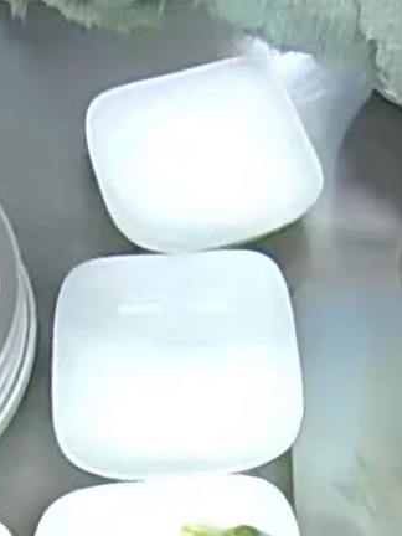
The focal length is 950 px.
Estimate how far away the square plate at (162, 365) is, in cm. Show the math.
Edge pixels: (51, 365), (301, 365)
True size ≈ 15.3 cm
Size in pixels = 301 - 51 = 250 px
Depth = focal length * true size / size in pixels = 950 * 15.3 / 250 = 58.1 cm
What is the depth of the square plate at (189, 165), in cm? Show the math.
Edge pixels: (97, 185), (307, 132)
True size ≈ 15.3 cm
Size in pixels = sqrt((307 - 97)^2 + (185 - 132)^2) = 217 px
Depth = focal length * true size / size in pixels = 950 * 15.3 / 217 = 67.0 cm
